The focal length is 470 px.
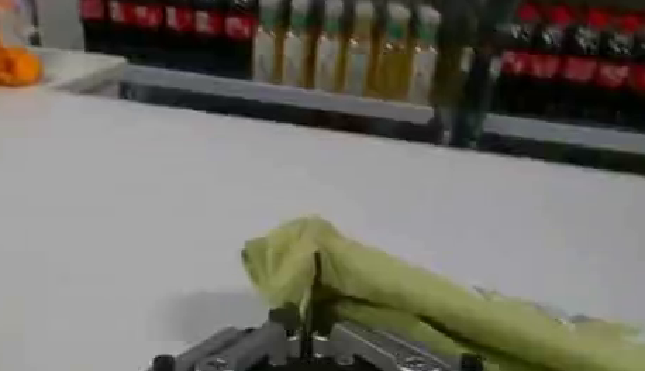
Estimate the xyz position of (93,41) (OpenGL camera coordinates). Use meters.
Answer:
(-0.546, 0.343, -1.066)

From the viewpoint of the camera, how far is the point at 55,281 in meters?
0.257

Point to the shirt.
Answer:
[499,343]

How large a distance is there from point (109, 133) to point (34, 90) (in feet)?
0.629

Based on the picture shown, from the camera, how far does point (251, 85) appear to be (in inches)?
41.96

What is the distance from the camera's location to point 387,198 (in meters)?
0.439

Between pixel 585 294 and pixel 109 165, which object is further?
pixel 109 165

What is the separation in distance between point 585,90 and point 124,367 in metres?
1.135

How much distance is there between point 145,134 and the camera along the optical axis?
1.631 feet

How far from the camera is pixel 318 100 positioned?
1080 millimetres

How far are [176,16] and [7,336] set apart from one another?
957 millimetres

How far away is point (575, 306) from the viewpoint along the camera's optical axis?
32.3 centimetres

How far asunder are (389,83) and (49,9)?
2.692 ft

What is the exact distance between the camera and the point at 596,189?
1.791ft

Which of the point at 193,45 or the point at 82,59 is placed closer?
the point at 82,59

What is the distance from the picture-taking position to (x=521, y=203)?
0.474 m

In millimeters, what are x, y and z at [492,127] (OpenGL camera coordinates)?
(375, 128, -1085)
